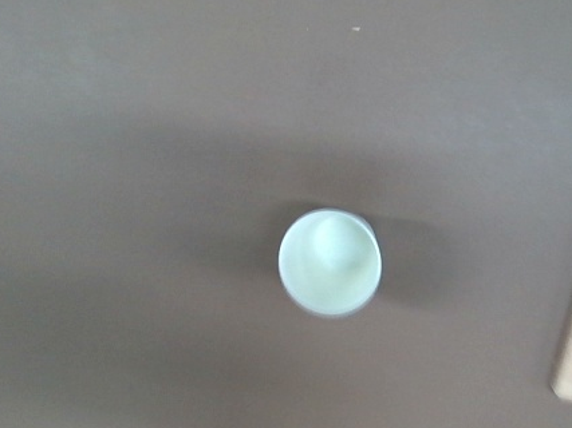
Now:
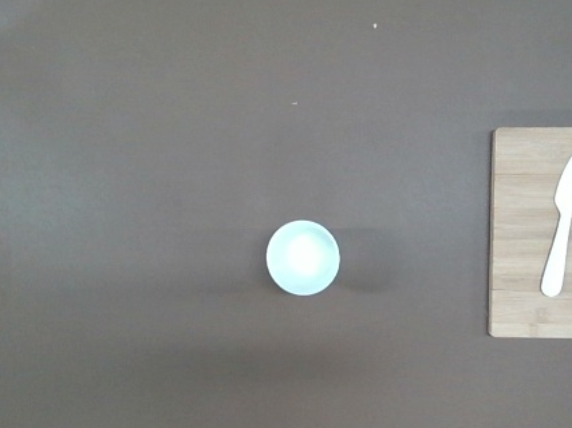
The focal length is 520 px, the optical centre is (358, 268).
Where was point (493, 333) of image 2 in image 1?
[559, 392]
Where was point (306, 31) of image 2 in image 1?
out of view
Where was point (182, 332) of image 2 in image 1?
[161, 308]
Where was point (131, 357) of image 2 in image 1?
[95, 325]
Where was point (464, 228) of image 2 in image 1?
[554, 248]
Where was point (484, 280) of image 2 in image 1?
[563, 321]
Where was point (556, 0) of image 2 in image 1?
out of view
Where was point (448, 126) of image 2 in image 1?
[567, 103]
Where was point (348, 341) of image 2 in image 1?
[369, 362]
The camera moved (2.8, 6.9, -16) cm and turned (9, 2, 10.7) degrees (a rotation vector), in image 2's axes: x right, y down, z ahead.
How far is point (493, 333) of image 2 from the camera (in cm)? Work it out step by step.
Match in image 1: (559, 392)
Lens distortion: small
Without the rotation = (559, 392) rotated by (-9, -2, -10.7) degrees = (575, 439)
Shift in y = 439 - 333 = 106 px
Pixels from centre = 439 - 268 = 171 px
Depth = (focal length × move down - pixels from centre × move ahead) / shift = (520 × 6.9 - 171 × (-16)) / 106 = (3588 - (-2736)) / 106 = 6324 / 106 = 59.7 cm
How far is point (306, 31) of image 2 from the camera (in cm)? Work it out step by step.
Match in image 1: out of view, so can't triangulate
Depth ≈ 59.0 cm
